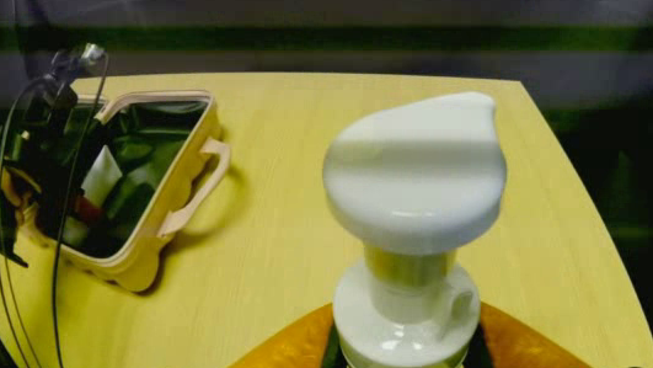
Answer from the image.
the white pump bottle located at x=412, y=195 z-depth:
7.1 centimeters
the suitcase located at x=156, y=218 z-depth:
40.6 centimeters
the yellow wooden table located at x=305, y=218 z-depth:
46.8 centimeters
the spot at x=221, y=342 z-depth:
35.4 centimeters
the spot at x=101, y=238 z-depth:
42.1 centimeters
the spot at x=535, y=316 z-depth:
34.6 centimeters
